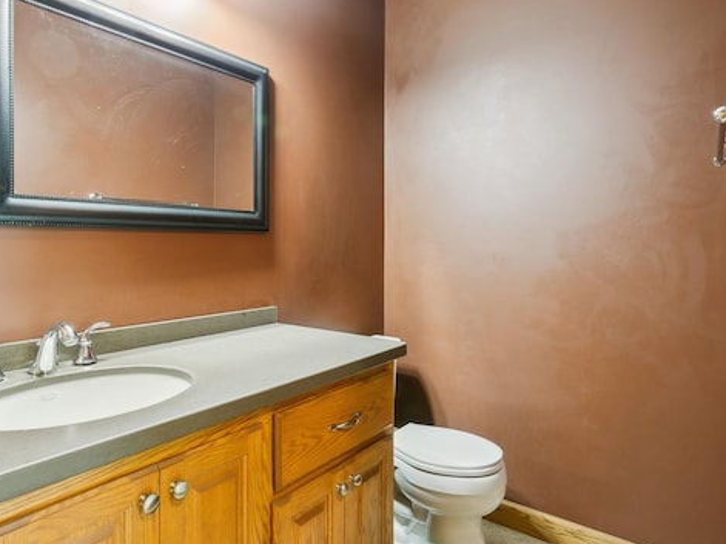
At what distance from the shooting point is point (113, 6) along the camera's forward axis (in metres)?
1.18

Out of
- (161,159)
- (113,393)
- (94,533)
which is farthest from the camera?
(161,159)

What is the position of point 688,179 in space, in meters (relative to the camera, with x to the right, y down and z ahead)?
(1.09, -0.31, 1.66)

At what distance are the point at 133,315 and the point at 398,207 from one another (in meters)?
1.39

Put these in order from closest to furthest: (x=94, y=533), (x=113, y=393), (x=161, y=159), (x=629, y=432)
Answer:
1. (x=94, y=533)
2. (x=113, y=393)
3. (x=161, y=159)
4. (x=629, y=432)

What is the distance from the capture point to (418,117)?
220cm

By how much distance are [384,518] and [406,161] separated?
1.54m

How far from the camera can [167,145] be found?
1.33 metres

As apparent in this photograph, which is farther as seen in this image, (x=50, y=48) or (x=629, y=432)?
(x=629, y=432)

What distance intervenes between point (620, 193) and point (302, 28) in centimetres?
136

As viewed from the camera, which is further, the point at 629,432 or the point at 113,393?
the point at 629,432

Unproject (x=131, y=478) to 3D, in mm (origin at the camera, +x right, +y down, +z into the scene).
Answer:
(-361, 321, 697)

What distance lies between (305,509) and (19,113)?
113 cm

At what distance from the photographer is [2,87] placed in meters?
0.96

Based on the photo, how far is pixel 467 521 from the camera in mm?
1662

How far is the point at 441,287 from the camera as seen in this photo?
7.11ft

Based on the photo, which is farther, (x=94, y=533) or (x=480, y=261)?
(x=480, y=261)

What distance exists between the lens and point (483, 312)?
6.78 feet

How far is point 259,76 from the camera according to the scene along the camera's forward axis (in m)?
1.59

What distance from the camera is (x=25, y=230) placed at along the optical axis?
1029mm

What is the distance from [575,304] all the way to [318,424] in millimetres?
1234

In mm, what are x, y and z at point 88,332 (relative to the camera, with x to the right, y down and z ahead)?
(-669, 146, 1072)

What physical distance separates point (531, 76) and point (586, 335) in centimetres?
105
